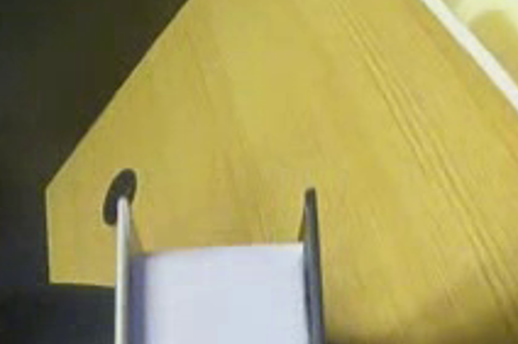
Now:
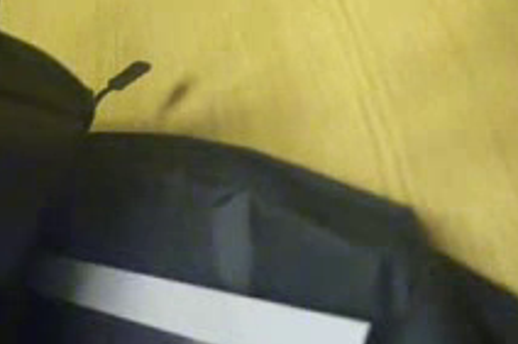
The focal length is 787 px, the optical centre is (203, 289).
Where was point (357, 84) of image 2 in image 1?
[475, 245]
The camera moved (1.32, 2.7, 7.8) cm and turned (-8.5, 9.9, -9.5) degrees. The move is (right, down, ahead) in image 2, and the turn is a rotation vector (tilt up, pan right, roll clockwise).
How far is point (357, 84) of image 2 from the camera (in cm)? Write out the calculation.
Same point in image 1: (475, 245)
Lens distortion: too large to triangulate
Estimated depth ~ 27.8 cm
